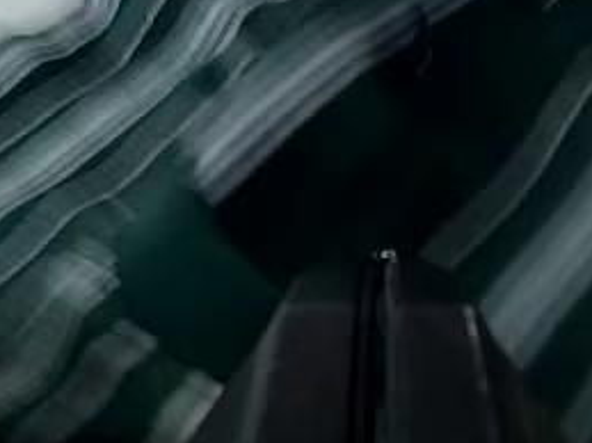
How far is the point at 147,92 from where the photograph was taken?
0.196m

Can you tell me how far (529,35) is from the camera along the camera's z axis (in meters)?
0.146

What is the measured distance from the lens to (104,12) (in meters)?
0.221

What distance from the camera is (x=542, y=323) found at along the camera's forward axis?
13.1cm

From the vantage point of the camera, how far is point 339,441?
0.062m

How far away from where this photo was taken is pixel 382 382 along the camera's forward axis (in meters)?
0.066

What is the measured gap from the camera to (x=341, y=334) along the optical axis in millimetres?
72

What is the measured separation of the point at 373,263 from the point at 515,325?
5.6 cm

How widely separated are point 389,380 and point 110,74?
161mm

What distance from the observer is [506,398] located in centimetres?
6.5

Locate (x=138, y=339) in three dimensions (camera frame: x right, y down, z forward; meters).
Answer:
(-0.027, 0.021, 0.125)

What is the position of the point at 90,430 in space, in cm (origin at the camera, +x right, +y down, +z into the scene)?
(-3.4, 3.4, 11.8)

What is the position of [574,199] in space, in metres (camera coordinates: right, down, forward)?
(0.054, -0.004, 0.130)

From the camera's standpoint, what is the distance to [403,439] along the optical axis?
6.1 centimetres
